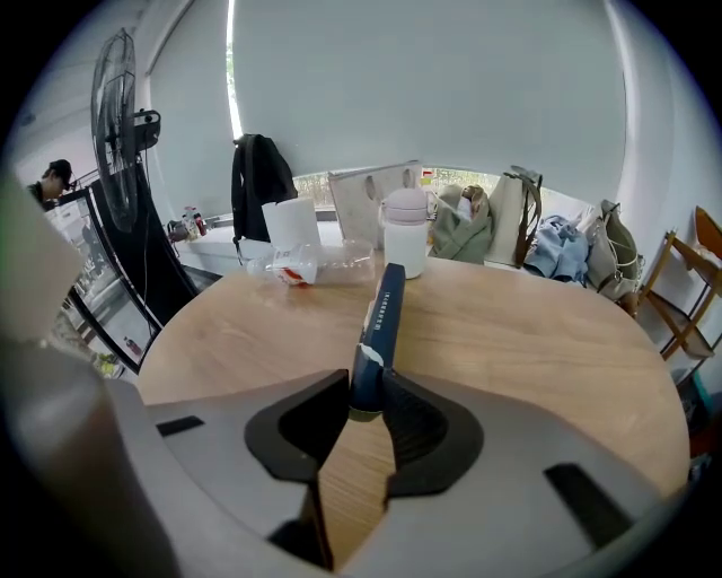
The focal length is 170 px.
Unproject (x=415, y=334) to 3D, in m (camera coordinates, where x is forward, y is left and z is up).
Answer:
(0.192, -0.060, -0.055)

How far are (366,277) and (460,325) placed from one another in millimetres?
156

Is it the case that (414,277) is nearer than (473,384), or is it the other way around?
(473,384)

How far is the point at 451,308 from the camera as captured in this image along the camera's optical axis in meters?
0.218

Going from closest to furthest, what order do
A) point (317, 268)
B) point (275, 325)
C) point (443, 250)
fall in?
point (275, 325), point (317, 268), point (443, 250)

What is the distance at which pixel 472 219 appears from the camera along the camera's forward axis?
1.201 feet

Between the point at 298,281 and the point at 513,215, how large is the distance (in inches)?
19.95

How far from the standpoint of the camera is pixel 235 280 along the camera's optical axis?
325 millimetres

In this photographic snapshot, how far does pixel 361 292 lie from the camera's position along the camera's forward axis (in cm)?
25.9

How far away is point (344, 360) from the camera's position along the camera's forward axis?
0.174m

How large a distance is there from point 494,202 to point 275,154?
2.587ft

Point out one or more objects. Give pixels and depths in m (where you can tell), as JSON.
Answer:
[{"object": "long blue box", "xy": [385, 316]}, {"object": "clear plastic bottle", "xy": [310, 261]}, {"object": "white jug", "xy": [406, 233], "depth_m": 0.232}]

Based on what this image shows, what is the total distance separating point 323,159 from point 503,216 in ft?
2.226

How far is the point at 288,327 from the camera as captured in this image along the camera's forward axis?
21.4 cm

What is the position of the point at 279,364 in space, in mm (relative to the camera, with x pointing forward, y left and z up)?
(172, 96, -86)

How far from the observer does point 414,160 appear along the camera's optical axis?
487 millimetres

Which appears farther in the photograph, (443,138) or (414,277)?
(443,138)

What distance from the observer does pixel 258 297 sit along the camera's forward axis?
0.271 meters
